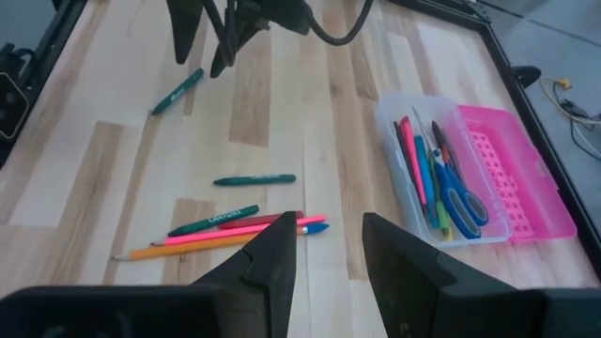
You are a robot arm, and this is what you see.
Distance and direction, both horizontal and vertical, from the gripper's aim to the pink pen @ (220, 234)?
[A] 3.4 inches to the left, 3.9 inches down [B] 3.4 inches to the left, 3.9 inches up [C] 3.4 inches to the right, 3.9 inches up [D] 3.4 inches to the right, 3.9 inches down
A
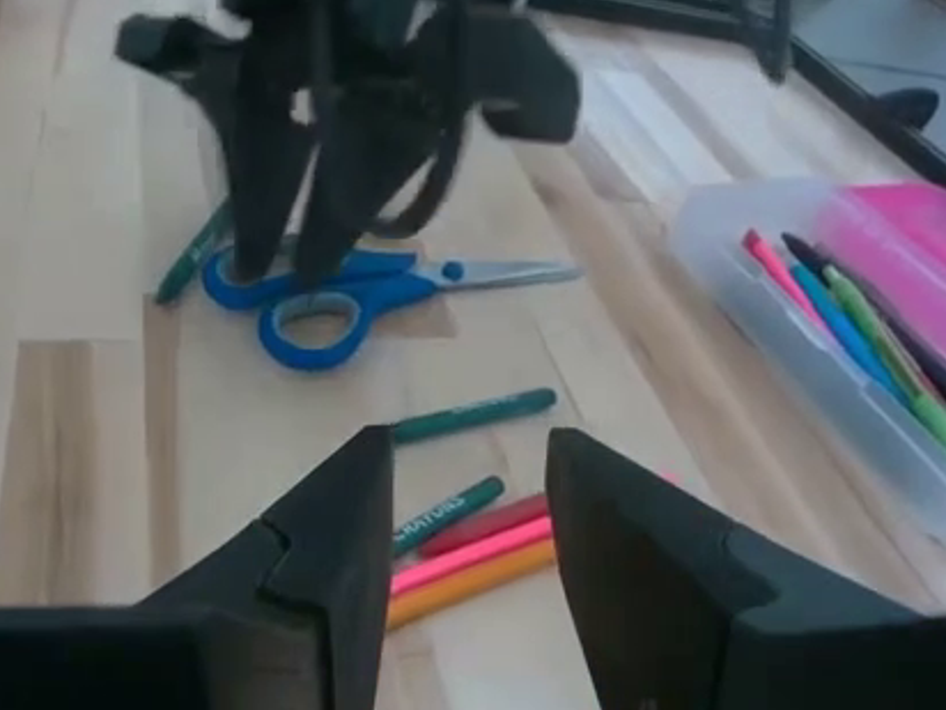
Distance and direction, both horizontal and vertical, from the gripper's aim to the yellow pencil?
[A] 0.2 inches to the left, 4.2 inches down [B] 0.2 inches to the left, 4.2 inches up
A
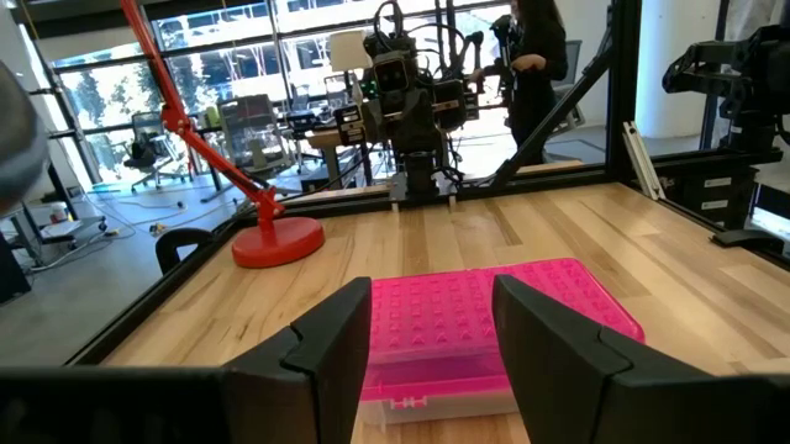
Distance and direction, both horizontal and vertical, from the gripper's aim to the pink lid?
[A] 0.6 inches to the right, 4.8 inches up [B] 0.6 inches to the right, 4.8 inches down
B
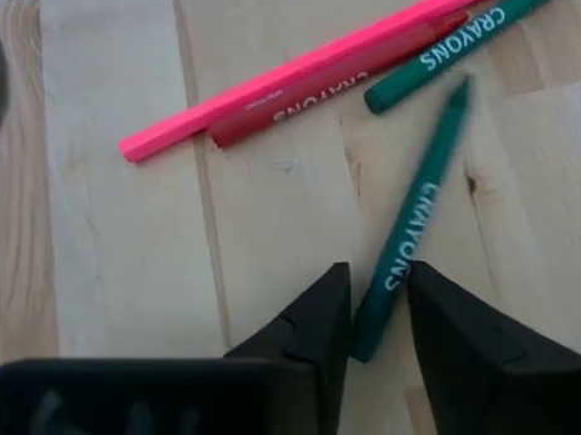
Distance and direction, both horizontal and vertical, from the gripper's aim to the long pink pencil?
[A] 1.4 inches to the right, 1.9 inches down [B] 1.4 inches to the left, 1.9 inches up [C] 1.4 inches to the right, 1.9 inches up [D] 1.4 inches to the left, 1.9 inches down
B
